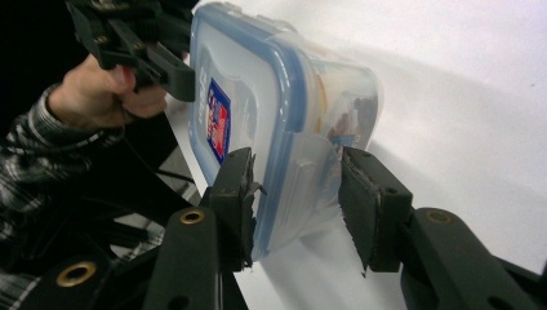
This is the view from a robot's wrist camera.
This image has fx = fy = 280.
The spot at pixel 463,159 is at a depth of 0.122 metres.
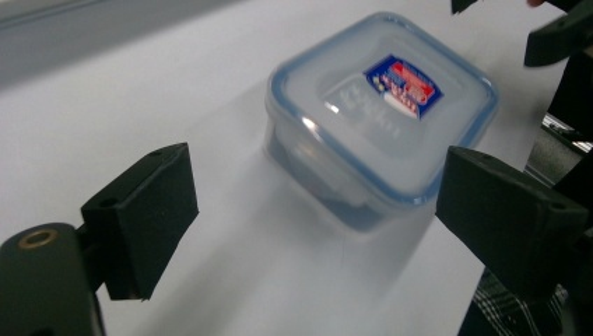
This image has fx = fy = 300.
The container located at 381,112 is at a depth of 0.141 metres.
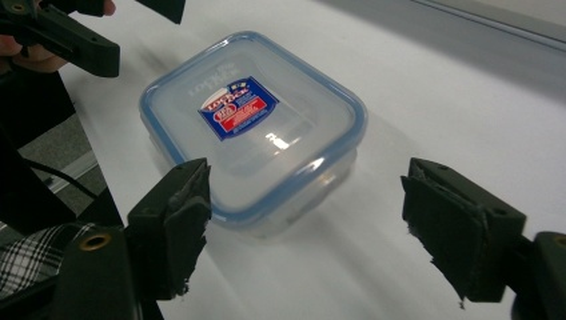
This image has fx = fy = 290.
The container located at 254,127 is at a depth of 0.147 metres.
